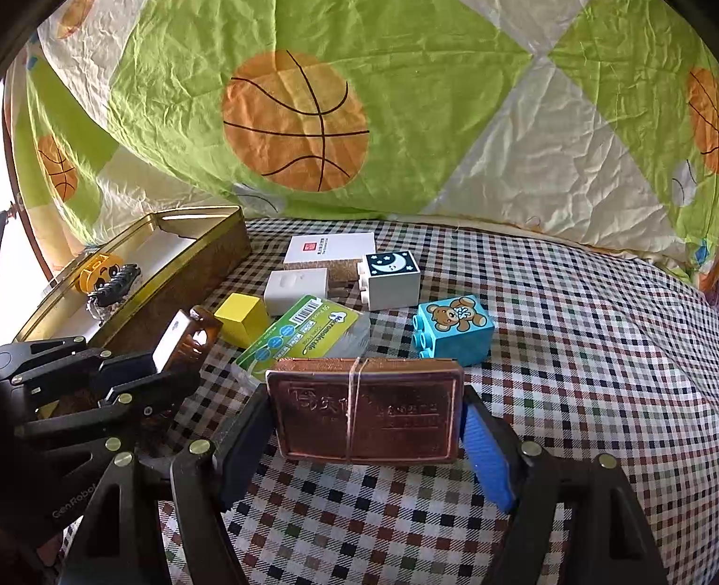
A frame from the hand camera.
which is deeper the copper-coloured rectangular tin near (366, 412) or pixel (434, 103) pixel (434, 103)
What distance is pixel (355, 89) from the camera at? 21.7 cm
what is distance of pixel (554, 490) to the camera 4.7 cm
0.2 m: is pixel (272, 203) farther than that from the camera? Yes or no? yes
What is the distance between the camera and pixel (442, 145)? 23.8 cm
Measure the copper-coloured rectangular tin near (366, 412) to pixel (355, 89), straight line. 25.7 cm
